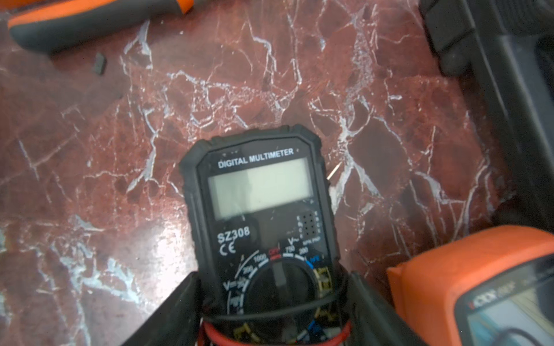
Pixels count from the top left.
> Of the two, the surface at (334, 161) and the surface at (229, 269), which is closest to the camera?
surface at (229, 269)
> Of the two, the surface at (385, 268) and the surface at (257, 272), which is closest to the camera?
surface at (257, 272)
> Does the surface at (431, 161) sit beyond the 0.09 m mark from the camera?
yes
> Checking: how far is the surface at (48, 282) from my camera right now (m)?
0.115
